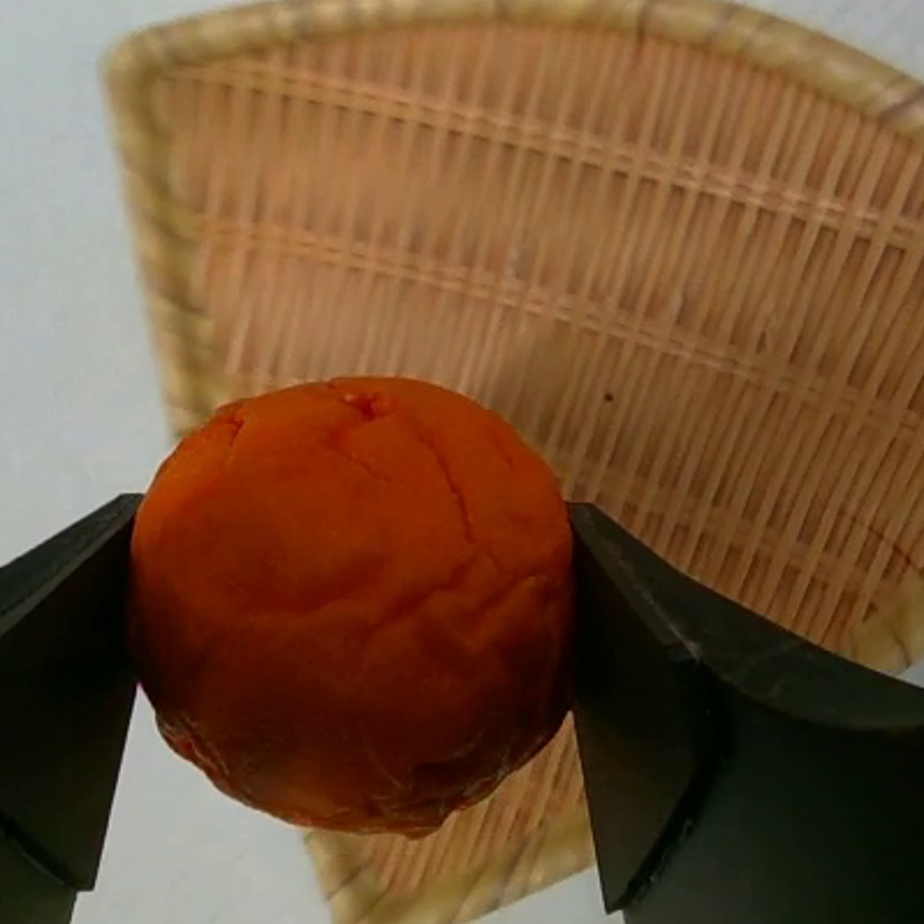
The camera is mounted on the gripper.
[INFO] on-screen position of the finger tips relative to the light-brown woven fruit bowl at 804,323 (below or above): below
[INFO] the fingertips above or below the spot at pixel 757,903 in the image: above
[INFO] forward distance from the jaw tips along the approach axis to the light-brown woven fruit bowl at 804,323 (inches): 2.4
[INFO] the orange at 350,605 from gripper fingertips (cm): 4.0
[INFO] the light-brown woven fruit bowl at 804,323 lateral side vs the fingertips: right
